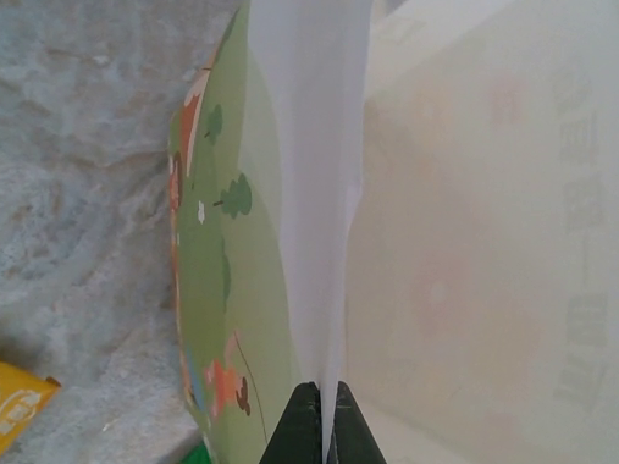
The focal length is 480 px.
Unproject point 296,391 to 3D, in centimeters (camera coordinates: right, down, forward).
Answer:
(-0.2, 2.9, 8.8)

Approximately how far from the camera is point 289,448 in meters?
0.067

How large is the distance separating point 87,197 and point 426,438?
23.8 centimetres

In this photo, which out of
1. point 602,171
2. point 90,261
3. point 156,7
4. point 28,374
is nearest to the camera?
point 602,171

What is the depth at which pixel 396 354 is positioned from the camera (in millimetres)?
276

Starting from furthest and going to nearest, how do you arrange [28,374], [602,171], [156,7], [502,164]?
[156,7]
[28,374]
[502,164]
[602,171]

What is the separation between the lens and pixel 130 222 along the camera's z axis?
0.302 metres

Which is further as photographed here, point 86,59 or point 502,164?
point 86,59

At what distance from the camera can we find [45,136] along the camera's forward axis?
0.286 m

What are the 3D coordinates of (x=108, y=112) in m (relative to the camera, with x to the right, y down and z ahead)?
(-0.126, -0.074, 0.301)

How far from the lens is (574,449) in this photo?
16.5cm

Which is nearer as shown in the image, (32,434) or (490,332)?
(490,332)

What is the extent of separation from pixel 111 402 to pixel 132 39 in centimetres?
22.9

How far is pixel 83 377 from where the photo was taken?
28.6 centimetres

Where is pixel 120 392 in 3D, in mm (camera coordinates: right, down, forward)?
(-117, 99, 293)

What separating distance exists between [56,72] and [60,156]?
0.168 ft

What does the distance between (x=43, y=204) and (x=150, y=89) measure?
98mm

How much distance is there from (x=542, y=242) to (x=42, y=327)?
0.886 ft

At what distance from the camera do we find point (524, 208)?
0.644ft

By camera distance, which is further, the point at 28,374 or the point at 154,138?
the point at 154,138

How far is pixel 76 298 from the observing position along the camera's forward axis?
287 millimetres

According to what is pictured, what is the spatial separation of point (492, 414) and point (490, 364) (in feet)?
0.069

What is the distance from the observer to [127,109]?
306 millimetres
